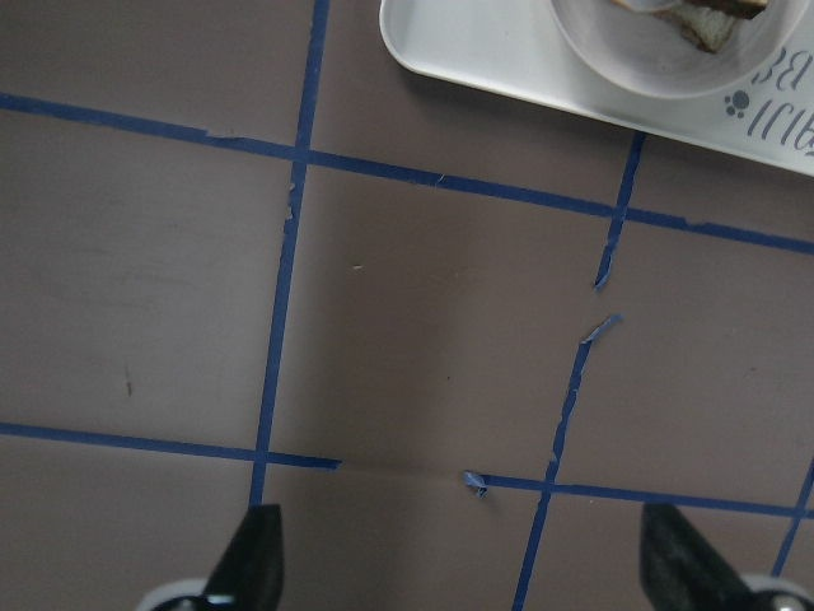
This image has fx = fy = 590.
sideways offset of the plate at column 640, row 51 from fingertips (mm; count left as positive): -152
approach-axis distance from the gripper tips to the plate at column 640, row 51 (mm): 293
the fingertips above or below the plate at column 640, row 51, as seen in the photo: below
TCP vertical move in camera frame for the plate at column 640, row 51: up
